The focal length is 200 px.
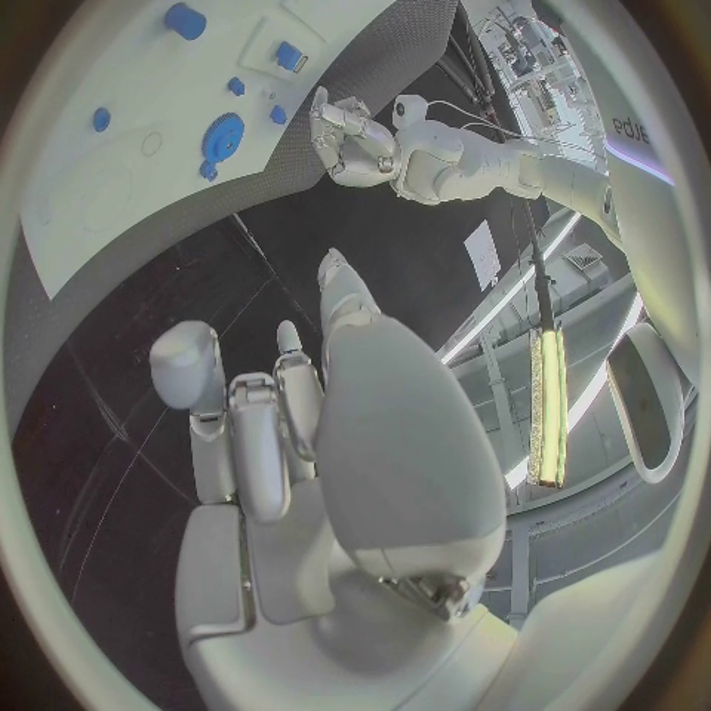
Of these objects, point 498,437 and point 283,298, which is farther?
point 498,437

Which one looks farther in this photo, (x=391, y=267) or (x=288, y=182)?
(x=391, y=267)

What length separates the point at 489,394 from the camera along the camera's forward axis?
230.9 centimetres

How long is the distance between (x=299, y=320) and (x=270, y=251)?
1.123 feet

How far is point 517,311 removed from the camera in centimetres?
247.5

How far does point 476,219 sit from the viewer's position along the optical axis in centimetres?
95.6

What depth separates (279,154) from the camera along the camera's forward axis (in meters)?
0.343

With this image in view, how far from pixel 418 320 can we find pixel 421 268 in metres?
0.244

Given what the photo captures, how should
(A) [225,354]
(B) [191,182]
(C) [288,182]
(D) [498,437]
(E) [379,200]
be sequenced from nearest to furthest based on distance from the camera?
(B) [191,182] < (C) [288,182] < (A) [225,354] < (E) [379,200] < (D) [498,437]

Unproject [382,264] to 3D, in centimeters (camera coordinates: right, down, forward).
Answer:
(18.3, -38.3, 102.3)

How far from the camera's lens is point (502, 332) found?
8.899 feet

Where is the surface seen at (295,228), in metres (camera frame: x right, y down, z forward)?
(-0.276, -0.515, 0.933)

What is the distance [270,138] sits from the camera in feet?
0.892

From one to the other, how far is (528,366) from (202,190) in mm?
3310

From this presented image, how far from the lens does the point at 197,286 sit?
67.4 centimetres

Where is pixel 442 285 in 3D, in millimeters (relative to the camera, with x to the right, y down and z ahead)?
(546, -319, 1069)

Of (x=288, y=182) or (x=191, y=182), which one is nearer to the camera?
(x=191, y=182)

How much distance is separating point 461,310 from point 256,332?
1.167 m

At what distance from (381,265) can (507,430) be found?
2.087m

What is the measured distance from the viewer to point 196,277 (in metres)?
0.668

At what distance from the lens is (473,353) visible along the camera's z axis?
267.4 cm

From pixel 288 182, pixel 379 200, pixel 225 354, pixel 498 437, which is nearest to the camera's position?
pixel 288 182

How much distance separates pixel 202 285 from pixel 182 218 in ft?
1.862
